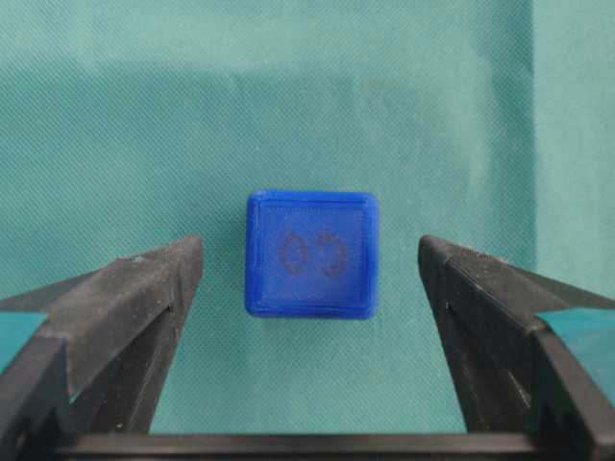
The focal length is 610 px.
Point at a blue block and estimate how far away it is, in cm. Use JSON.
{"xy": [309, 254], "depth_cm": 17.8}
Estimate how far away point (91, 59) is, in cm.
22.3
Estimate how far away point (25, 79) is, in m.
0.22
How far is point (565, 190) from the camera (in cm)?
22.1
